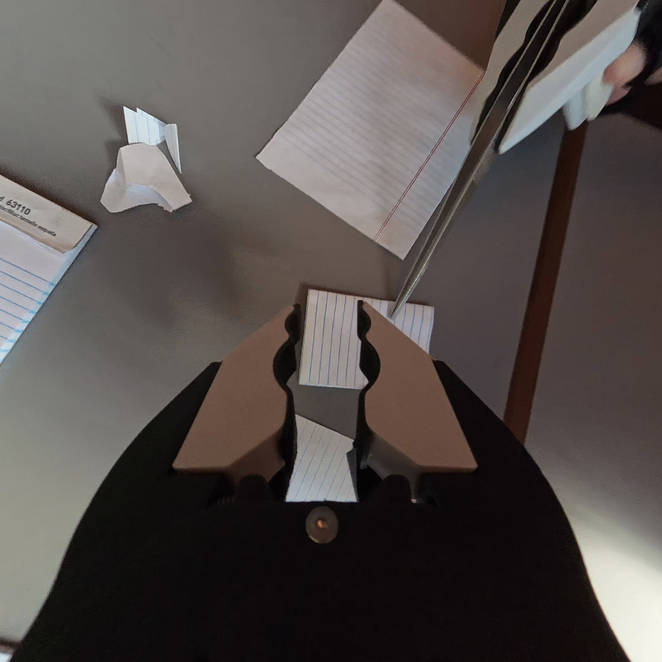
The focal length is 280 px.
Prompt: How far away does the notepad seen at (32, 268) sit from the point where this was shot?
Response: 16.4 centimeters

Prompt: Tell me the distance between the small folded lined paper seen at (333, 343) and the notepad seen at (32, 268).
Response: 18.6 centimeters

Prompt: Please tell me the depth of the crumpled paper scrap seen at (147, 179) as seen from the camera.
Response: 17.6 centimeters

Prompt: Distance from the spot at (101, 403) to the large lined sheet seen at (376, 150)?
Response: 25.1 centimeters

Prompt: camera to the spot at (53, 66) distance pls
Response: 18.1 centimeters

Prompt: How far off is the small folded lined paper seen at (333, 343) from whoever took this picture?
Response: 19.1 centimeters

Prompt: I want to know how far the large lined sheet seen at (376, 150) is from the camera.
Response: 20.8 centimeters

